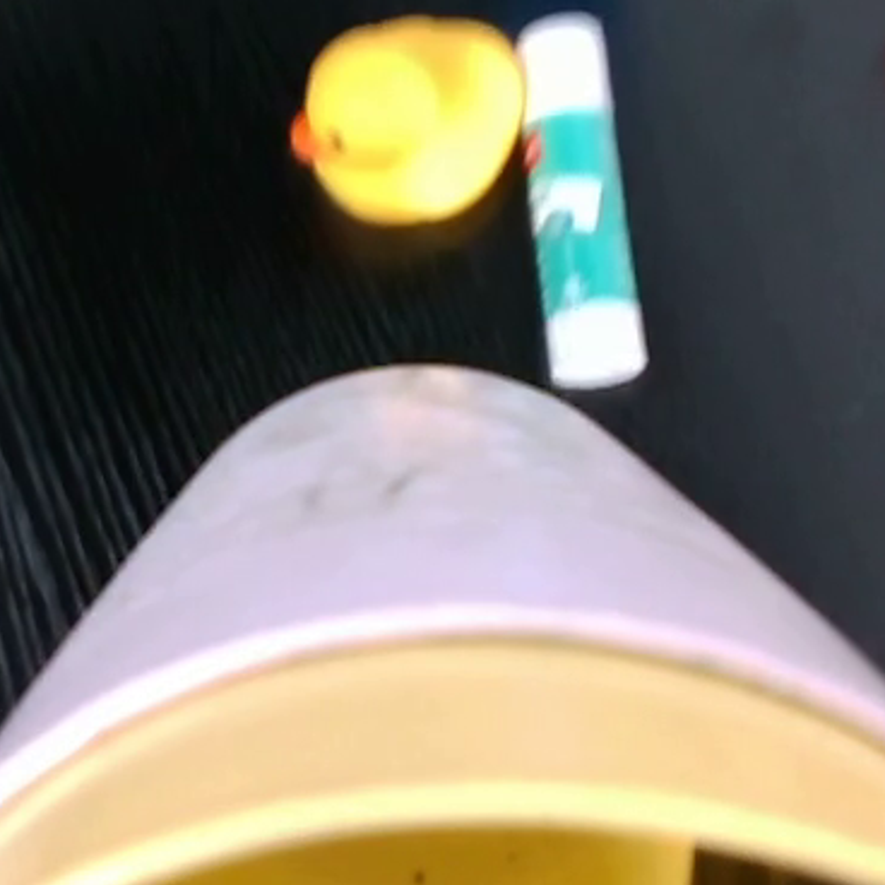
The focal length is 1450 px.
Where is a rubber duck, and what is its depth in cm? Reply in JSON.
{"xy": [407, 126], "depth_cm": 32.3}
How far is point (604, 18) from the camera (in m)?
0.336
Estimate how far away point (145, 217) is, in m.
0.336
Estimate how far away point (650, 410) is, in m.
0.311
